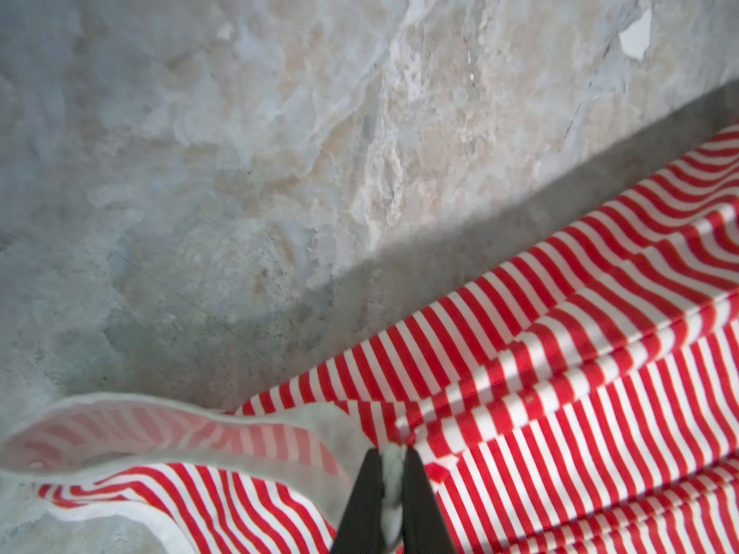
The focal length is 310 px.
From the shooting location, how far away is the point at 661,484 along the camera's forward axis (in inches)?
5.64

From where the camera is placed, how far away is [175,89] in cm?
14.8

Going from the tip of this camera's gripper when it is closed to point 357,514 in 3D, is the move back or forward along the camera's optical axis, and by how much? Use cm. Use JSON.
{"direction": "back", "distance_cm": 2.7}

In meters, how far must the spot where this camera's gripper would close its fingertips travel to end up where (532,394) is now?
0.07

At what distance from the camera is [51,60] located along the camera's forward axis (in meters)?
0.15

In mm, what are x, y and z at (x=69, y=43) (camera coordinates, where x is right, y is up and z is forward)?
(-131, 96, 147)

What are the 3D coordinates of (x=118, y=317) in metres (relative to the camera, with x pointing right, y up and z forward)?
(-0.121, -0.019, 0.157)

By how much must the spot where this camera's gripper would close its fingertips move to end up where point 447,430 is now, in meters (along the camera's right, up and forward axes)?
(0.027, -0.004, 0.028)

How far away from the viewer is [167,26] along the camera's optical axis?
14.6 cm

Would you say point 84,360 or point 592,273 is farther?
point 84,360

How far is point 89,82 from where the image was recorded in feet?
0.49

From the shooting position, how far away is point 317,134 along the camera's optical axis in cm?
14.8

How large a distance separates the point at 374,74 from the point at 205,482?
18.9 cm

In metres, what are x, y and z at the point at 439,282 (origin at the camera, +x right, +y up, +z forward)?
(0.035, -0.003, 0.152)

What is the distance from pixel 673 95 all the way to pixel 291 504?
0.831 feet

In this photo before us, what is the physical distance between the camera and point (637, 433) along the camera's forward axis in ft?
0.46

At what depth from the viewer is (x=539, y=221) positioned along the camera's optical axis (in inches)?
5.82

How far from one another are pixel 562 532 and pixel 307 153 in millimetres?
213

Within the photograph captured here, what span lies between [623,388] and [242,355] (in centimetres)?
18.0

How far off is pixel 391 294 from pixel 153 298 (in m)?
0.12

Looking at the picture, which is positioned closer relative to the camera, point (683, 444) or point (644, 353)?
point (644, 353)

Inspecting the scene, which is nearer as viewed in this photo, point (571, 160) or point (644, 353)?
point (644, 353)

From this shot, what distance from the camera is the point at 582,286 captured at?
13.1 centimetres

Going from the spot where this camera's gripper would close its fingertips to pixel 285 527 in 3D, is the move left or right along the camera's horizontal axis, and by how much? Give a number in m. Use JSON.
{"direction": "left", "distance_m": 0.044}

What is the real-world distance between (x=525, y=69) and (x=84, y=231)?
0.715 ft
